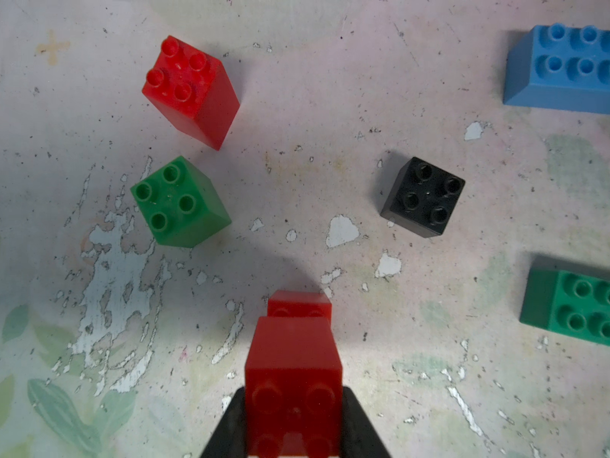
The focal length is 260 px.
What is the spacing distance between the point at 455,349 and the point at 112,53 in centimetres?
28.6

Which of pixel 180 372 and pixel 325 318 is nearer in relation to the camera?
pixel 325 318

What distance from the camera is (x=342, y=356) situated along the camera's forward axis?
0.156 meters

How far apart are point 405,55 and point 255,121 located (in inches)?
4.03

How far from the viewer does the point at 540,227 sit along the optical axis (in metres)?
0.162

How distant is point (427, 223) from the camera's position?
144 millimetres

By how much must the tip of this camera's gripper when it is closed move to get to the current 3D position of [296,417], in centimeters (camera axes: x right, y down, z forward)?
(0.1, 0.0, -1.3)

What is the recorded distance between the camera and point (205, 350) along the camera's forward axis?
0.515ft

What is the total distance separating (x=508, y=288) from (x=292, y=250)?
0.132m

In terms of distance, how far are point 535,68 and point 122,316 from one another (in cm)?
27.8

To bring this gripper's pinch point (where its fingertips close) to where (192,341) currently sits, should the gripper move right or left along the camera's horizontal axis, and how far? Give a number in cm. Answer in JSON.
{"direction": "left", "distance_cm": 6.8}

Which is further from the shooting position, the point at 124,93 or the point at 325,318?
the point at 124,93

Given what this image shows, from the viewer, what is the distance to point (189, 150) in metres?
0.168

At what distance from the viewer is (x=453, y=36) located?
0.564 ft

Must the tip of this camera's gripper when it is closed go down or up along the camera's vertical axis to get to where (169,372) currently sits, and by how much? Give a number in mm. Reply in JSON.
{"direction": "down", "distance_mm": 30}

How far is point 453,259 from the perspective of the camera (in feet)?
0.527

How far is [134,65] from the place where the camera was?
17.4 cm

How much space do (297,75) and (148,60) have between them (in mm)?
101

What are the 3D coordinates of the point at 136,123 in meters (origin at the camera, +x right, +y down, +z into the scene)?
(-0.113, -0.065, 0.171)

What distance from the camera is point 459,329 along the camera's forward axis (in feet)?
0.515

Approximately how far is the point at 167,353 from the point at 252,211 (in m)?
0.101

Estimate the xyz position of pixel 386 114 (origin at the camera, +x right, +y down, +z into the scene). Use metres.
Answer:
(0.050, -0.066, 0.168)

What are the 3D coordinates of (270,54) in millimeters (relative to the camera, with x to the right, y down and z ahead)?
(-23, -105, 173)

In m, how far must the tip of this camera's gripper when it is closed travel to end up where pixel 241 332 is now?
0.075

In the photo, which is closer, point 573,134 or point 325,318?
point 325,318
